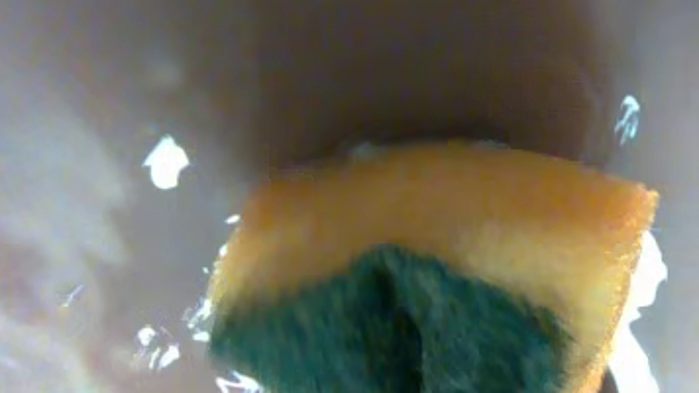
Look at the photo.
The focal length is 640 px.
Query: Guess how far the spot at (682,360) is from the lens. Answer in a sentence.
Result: The camera is 0.108 metres from the spot at (682,360).
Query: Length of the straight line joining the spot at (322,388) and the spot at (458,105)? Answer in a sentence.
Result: It's about 0.050 metres.
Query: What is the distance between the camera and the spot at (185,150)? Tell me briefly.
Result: Estimated at 0.097 metres.
